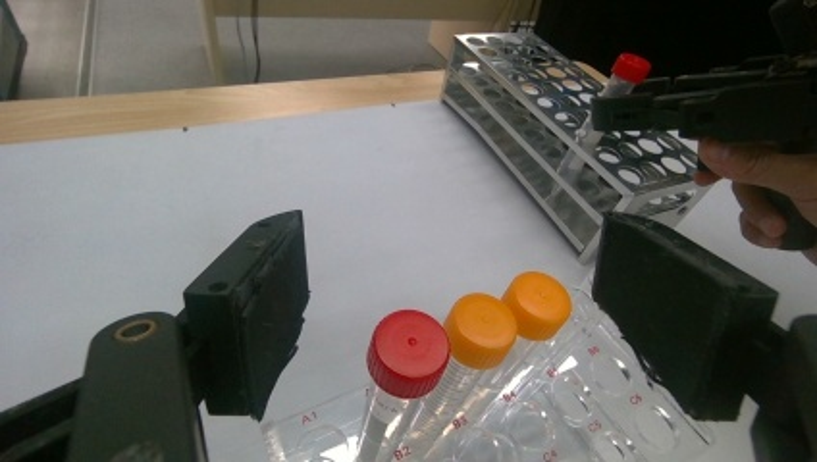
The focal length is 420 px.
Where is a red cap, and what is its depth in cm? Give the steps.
Location: (407, 359)
Edges: (389, 390), (427, 315)
Span in pixels = sqrt((427 - 389)^2 + (390 - 315)^2) = 84 px
True span ≈ 2.2 cm
Distance = focal length * true span / span in pixels = 420 * 2.2 / 84 = 11.0 cm
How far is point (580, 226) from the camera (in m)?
0.320
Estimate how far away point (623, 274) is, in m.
0.091
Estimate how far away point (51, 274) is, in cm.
24.2
